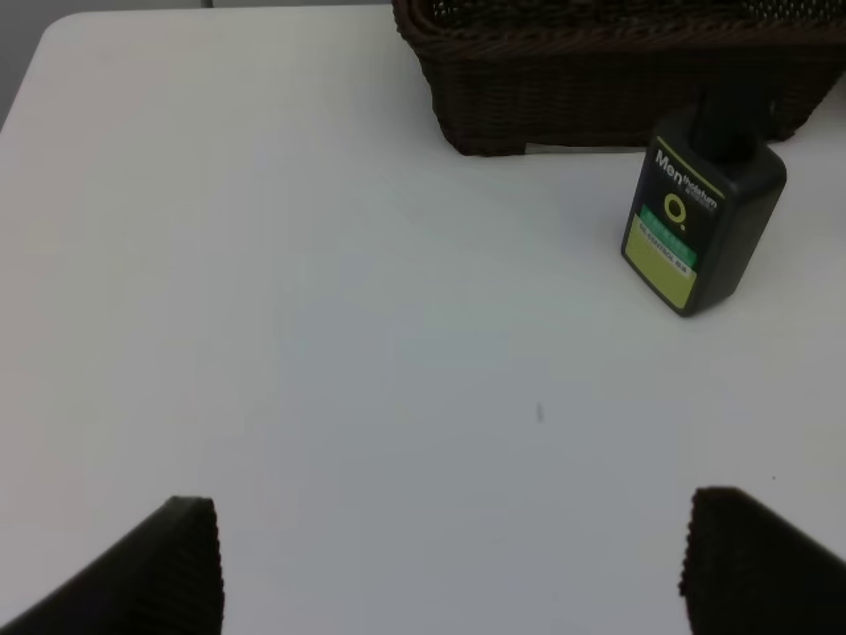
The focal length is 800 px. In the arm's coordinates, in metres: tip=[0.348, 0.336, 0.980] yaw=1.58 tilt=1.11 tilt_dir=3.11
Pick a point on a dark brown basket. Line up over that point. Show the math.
Dark brown basket: pixel (623, 81)
Spot straight below the gripper: below the picture
Gap right in the picture ≈ 0.124 m
Gap up in the picture ≈ 0.350 m
Picture right, in the arm's axes = (cos(yaw), sin(yaw)) = (cos(1.58), sin(1.58)) = (-0.009, 1.000)
Picture up, in the arm's axes = (-sin(yaw), cos(yaw)) = (-1.000, -0.009)
Move = gap right × picture right + gap up × picture up = 0.124 × (-0.009, 1.000) + 0.350 × (-1.000, -0.009) = (-0.351, 0.121) m
Goal = tip + move = (0.348, 0.336) + (-0.351, 0.121) = (-0.003, 0.457) m
Distance to move = √((-0.351)² + 0.121²) = 0.371 m
Lined up to begin with (within 0.02 m)? 0.371 ≥ 0.02, so no
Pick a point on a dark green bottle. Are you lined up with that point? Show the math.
Dark green bottle: pixel (699, 212)
Spot straight below the gripper: below the picture
Gap right in the picture ≈ 0.137 m
Gap up in the picture ≈ 0.228 m
Picture right, in the arm's axes = (cos(yaw), sin(yaw)) = (cos(1.58), sin(1.58)) = (-0.009, 1.000)
Picture up, in the arm's axes = (-sin(yaw), cos(yaw)) = (-1.000, -0.009)
Move = gap right × picture right + gap up × picture up = 0.137 × (-0.009, 1.000) + 0.228 × (-1.000, -0.009) = (-0.229, 0.135) m
Goal = tip + move = (0.348, 0.336) + (-0.229, 0.135) = (0.119, 0.471) m
Distance to move = √((-0.229)² + 0.135²) = 0.266 m
Lined up (within 0.02 m)? 0.266 ≥ 0.02, so no
